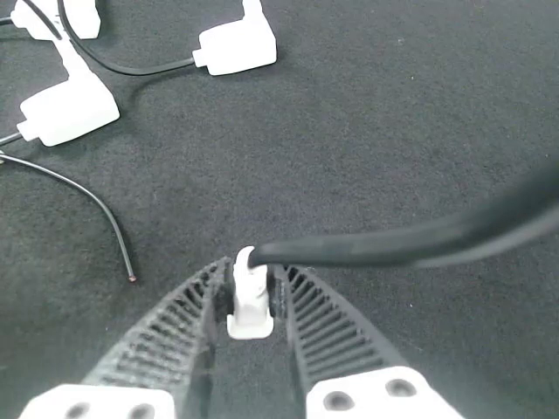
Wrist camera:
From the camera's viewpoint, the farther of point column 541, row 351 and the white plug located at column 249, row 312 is point column 541, row 351.
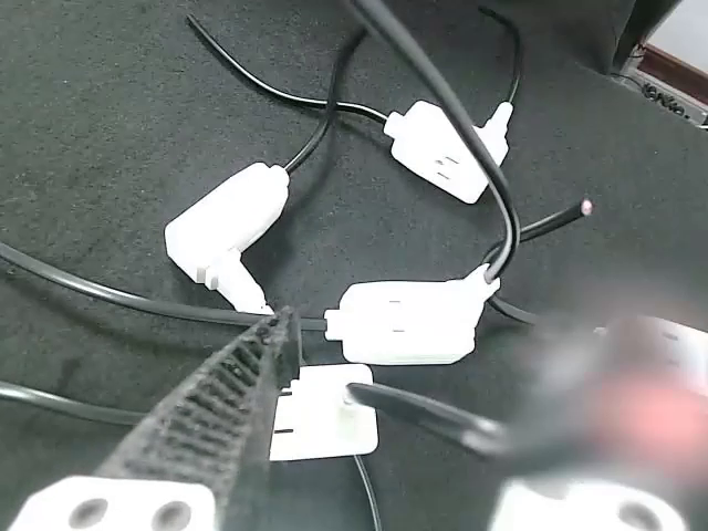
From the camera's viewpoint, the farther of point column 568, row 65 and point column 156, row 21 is point column 568, row 65.
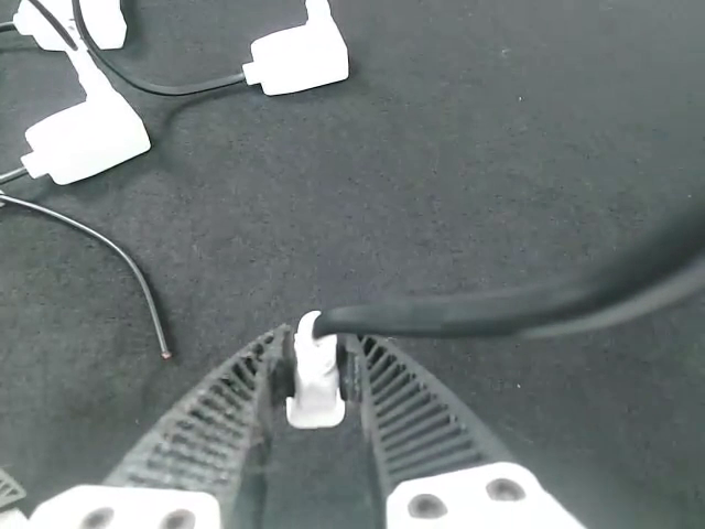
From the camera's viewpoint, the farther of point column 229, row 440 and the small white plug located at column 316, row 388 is the small white plug located at column 316, row 388.
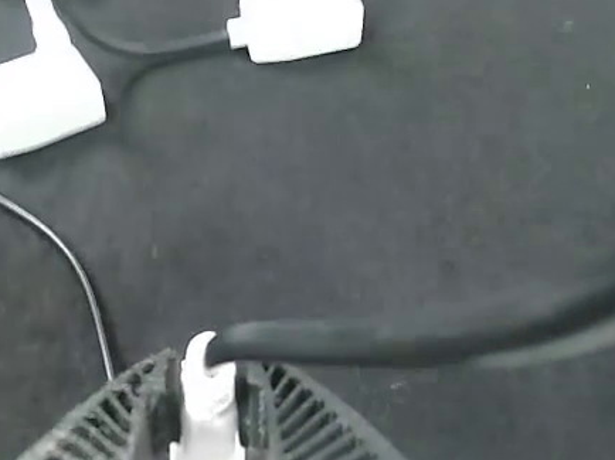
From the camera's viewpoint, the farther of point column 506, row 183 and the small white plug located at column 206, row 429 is point column 506, row 183.
